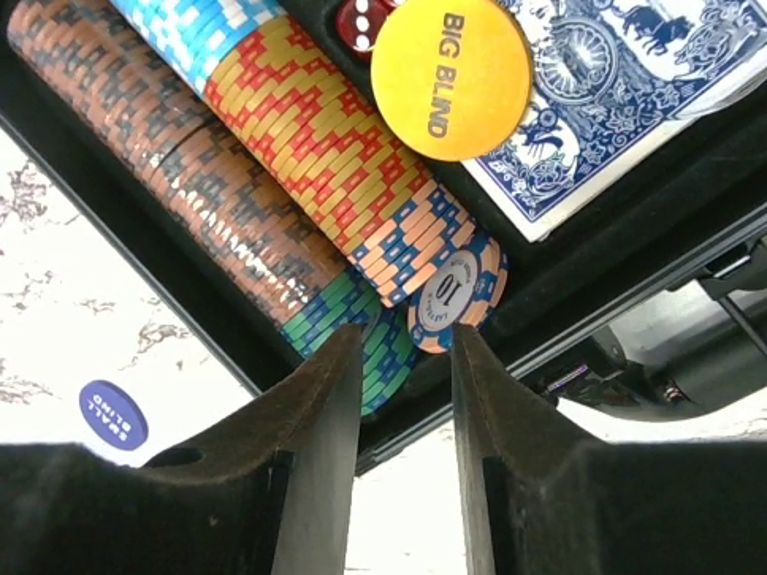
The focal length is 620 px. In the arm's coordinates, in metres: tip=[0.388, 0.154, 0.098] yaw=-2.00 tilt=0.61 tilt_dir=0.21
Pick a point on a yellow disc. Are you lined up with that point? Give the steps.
Yellow disc: pixel (450, 59)
Where the gripper would land if lowered vertically: (470, 266)
Offset right in the picture ≈ -0.007 m
Offset up in the picture ≈ 0.059 m
Picture right, in the arm's axes = (cos(yaw), sin(yaw)) = (cos(-2.00), sin(-2.00)) = (-0.416, -0.909)
Picture up, in the arm's axes = (-sin(yaw), cos(yaw)) = (0.909, -0.416)
Move = offset right · picture right + offset up · picture up = -0.007 · (-0.416, -0.909) + 0.059 · (0.909, -0.416) = (0.057, -0.018) m
Target = tip + move = (0.388, 0.154) + (0.057, -0.018) = (0.445, 0.136) m
Distance to move = √(0.057² + (-0.018)²) = 0.060 m
Lined up (within 0.02 m)? 0.060 ≥ 0.02, so no
